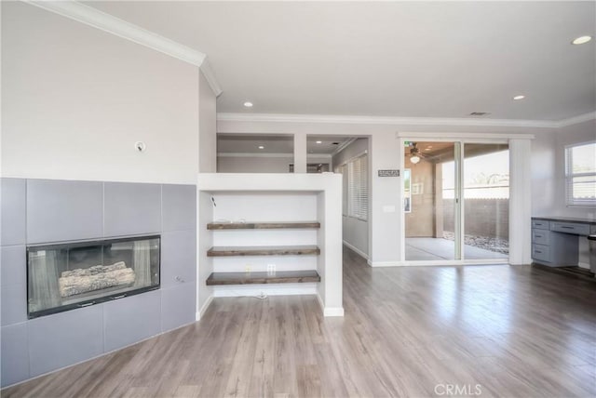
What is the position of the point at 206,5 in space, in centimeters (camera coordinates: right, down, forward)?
(-73, -154, 204)

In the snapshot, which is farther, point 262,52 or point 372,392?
point 262,52

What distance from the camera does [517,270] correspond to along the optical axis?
4.63m

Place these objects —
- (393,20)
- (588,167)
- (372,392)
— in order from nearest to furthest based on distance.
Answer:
(372,392), (393,20), (588,167)

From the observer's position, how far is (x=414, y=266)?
485cm

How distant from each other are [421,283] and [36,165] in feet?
15.1

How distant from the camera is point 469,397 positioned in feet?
5.57

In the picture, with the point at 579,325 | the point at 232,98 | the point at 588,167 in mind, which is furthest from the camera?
the point at 588,167

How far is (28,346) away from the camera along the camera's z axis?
184 cm

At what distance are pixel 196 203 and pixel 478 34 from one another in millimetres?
3197

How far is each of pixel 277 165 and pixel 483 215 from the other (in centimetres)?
547

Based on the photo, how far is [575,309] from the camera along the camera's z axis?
9.89ft

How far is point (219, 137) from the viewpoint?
5.53 m

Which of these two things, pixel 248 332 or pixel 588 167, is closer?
pixel 248 332

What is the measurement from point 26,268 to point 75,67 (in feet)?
5.19

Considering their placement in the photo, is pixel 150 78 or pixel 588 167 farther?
pixel 588 167

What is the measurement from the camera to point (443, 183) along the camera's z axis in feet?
16.9

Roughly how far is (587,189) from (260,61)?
619 centimetres

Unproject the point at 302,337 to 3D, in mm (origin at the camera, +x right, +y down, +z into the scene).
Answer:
(40, 1316, 2445)

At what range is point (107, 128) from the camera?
2.21 meters

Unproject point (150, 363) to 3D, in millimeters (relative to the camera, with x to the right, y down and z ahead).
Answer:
(-1179, 1313, 2053)

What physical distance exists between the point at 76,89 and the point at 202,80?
4.00 ft

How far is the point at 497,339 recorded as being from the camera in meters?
2.38
